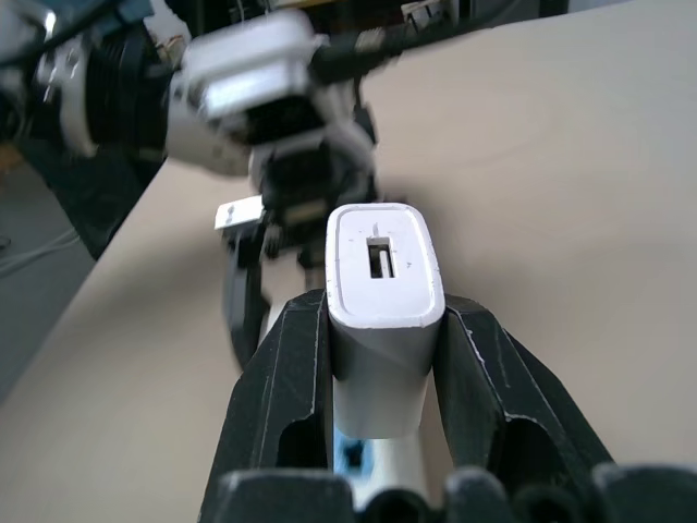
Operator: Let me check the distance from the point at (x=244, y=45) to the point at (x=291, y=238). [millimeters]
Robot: ~91 mm
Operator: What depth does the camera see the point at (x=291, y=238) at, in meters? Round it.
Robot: ~0.21 m
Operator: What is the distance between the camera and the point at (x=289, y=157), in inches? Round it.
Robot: ~8 in
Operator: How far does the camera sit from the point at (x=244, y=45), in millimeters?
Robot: ~146 mm
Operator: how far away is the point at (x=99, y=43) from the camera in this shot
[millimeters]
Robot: ~218 mm
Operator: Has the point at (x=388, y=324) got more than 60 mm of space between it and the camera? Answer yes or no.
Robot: yes
